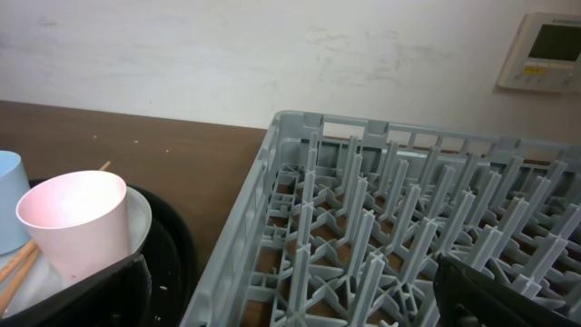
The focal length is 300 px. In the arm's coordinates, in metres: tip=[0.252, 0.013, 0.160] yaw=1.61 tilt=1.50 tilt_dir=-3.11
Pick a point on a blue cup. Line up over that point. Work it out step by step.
Blue cup: pixel (14, 186)
Spot straight below the gripper: below the image
Offset right in the image: about -0.254 m
Offset up in the image: about 0.163 m
Image right, in the arm's axes = (cos(yaw), sin(yaw)) = (cos(1.61), sin(1.61)) = (-0.039, 0.999)
Image up, in the arm's axes = (-sin(yaw), cos(yaw)) = (-0.999, -0.039)
Move = offset right * image right + offset up * image up = -0.254 * (-0.039, 0.999) + 0.163 * (-0.999, -0.039) = (-0.153, -0.260) m
Target = tip + move = (0.252, 0.013) + (-0.153, -0.260) = (0.099, -0.247) m
Length of the move = sqrt((-0.153)^2 + (-0.260)^2) = 0.302 m
Lined up to begin with (within 0.02 m)? 0.302 >= 0.02, so no
